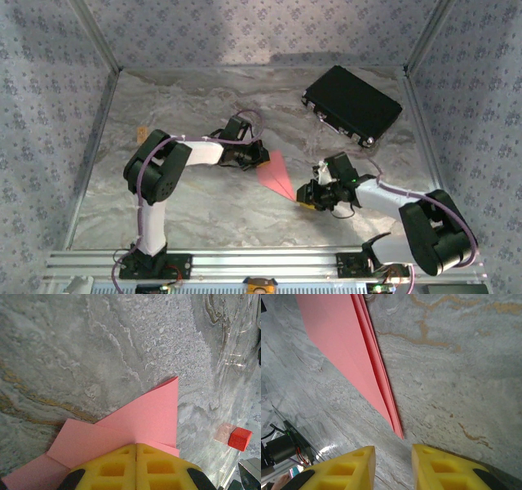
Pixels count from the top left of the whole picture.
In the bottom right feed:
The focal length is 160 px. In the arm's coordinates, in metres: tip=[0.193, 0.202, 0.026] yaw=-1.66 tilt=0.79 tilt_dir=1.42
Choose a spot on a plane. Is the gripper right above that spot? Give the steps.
Plane: at (342, 347)
Spot straight below the gripper: (409, 440)
Error right in the picture ≈ -0.064 m
Error up in the picture ≈ 0.055 m
Picture right, in the arm's axes = (cos(yaw), sin(yaw)) = (cos(-1.66), sin(-1.66)) = (-0.089, -0.996)
Picture up, in the arm's axes = (-sin(yaw), cos(yaw)) = (0.996, -0.089)
Move = error right · picture right + error up · picture up = -0.064 · (-0.089, -0.996) + 0.055 · (0.996, -0.089) = (0.060, 0.059) m
Target = tip + move = (0.193, 0.202) + (0.060, 0.059) = (0.253, 0.261) m
Distance to move = √(0.060² + 0.059²) = 0.084 m
Lined up (within 0.02 m)? 0.084 ≥ 0.02, so no
